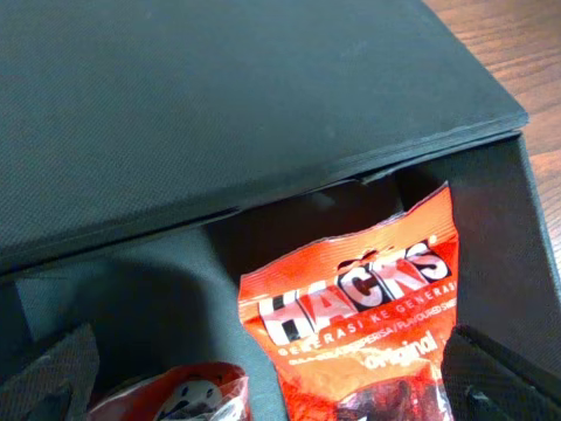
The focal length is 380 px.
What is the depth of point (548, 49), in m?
0.281
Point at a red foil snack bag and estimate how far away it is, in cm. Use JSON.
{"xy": [348, 304], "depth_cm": 15.5}
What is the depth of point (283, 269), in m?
0.149
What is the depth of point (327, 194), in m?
0.203
